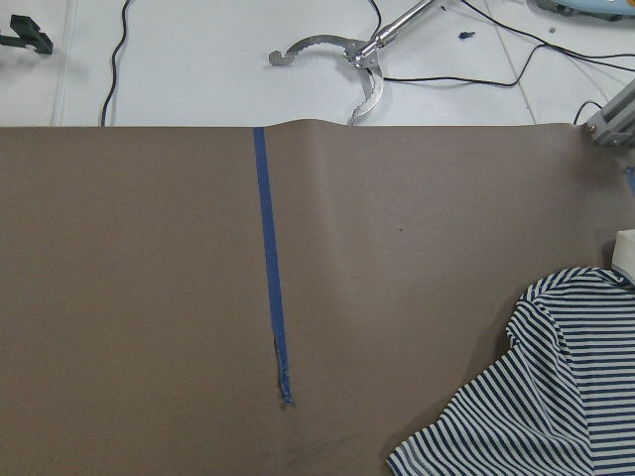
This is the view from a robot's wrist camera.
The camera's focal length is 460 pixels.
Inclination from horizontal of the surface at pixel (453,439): 27 deg
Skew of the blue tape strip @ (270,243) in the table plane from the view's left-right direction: 82 deg
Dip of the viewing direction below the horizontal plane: 64 deg
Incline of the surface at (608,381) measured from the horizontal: 2 deg
